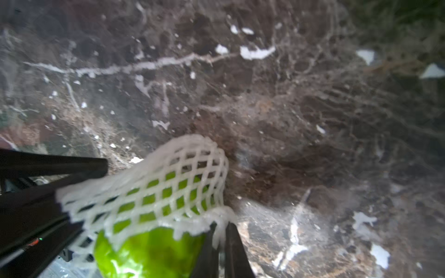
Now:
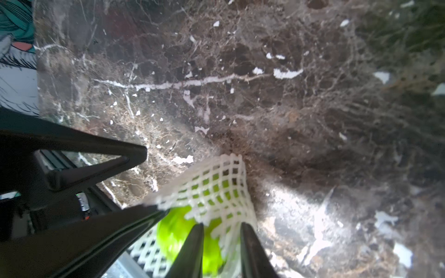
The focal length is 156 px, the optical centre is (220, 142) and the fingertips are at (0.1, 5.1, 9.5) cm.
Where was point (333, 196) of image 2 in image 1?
[309, 197]
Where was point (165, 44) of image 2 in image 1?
[107, 14]
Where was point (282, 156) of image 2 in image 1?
[253, 154]
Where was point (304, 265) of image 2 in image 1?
[280, 270]
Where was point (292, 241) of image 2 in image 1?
[267, 247]
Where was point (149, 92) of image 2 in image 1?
[94, 78]
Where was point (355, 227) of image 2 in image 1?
[332, 230]
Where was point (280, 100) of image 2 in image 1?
[249, 86]
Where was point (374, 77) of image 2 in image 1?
[356, 57]
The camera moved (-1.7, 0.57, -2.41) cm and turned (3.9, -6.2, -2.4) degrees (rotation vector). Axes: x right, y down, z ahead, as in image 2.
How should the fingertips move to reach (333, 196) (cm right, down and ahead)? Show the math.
Match in image 1: (309, 197)
Lens distortion: small
With the camera's turn undone = (309, 197) rotated by (-3.9, 6.2, 2.4) degrees = (333, 218)
Disparity in y = 218 - 196 = 22 px
Pixels from centre = 218 - 142 = 76 px
Depth = (focal length · move down - pixels from centre · move ahead) / disparity = (156 · 0.57 - 76 · (-2.41)) / 22 = (88.92 - (-183.16)) / 22 = 272.08 / 22 = 12.4 cm
Right of the camera ≈ 9.0 cm
Down from the camera ≈ 4.0 cm
From the fingertips = (right, down, depth) - fingertips = (9.0, 4.0, 12.4) - (0.1, 5.1, 9.5) = (8.9, -1.1, 2.9) cm
Between the fingers? no
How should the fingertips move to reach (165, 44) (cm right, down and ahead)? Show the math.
Match in image 1: (107, 14)
Lens distortion: small
With the camera's turn undone = (107, 14) rotated by (-3.9, 6.2, 2.4) degrees = (140, 34)
Disparity in x = 140 - 165 = -25 px
Pixels from centre = 140 - 220 = -80 px
Depth = (focal length · move right - pixels from centre · move ahead) / disparity = (156 · (-1.7) - (-80) · (-2.41)) / (-25) = (-265.2 - 192.8) / (-25) = -458 / (-25) = 18.3 cm
Right of the camera ≈ -6.4 cm
Down from the camera ≈ -10.8 cm
From the fingertips = (right, down, depth) - fingertips = (-6.4, -10.8, 18.3) - (0.1, 5.1, 9.5) = (-6.5, -15.9, 8.8) cm
Between the fingers? no
